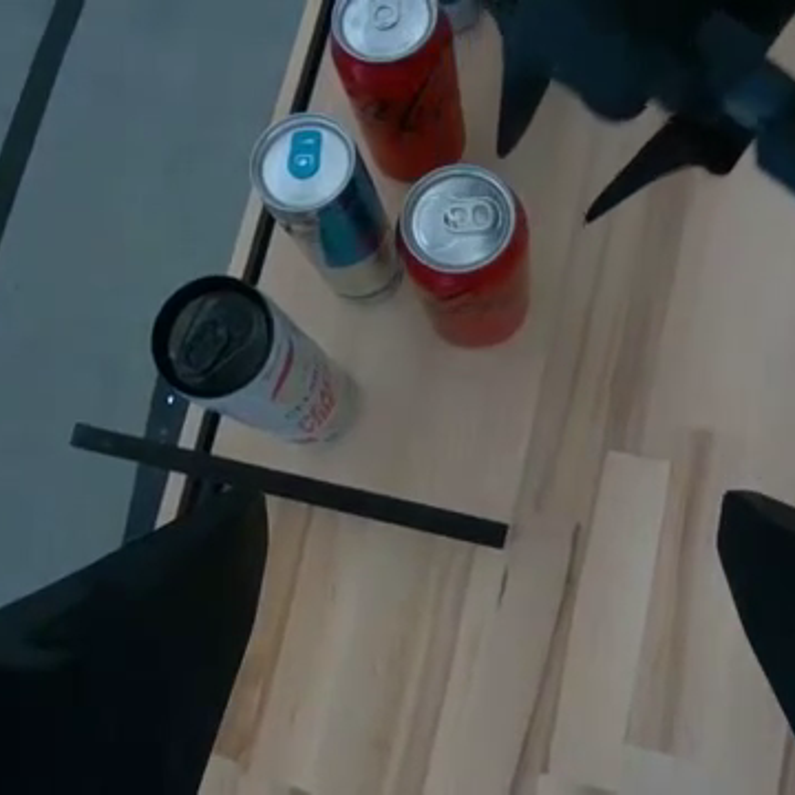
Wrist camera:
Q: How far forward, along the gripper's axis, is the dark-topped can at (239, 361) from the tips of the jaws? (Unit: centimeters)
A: 19.1 centimeters
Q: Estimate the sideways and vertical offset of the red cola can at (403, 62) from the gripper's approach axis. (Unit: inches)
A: 1.4 inches to the left; 3.7 inches up
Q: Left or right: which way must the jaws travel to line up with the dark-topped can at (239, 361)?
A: left
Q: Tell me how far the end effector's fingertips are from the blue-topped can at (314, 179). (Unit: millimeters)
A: 269 millimeters
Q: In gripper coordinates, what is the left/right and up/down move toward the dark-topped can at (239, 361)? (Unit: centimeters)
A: 9.8 centimeters to the left; 3.0 centimeters down
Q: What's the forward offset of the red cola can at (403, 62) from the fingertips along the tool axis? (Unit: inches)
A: 11.8 inches
